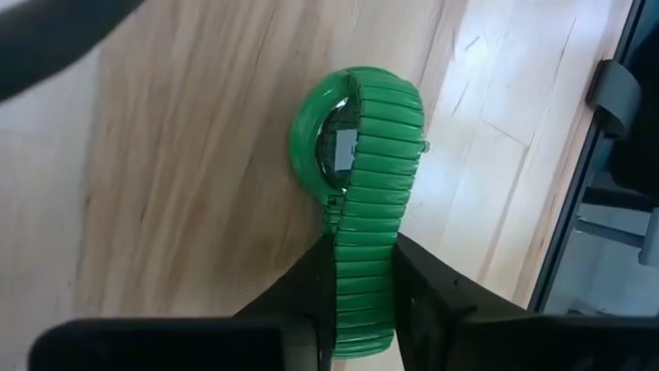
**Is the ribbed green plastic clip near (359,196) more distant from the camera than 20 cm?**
no

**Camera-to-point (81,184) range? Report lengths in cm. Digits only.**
7.8

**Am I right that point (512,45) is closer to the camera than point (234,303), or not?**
no

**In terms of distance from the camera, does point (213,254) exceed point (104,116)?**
yes

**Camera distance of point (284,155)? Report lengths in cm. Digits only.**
10.2

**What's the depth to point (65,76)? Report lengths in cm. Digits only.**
7.2

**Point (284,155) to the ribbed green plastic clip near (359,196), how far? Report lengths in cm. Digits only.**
3.0

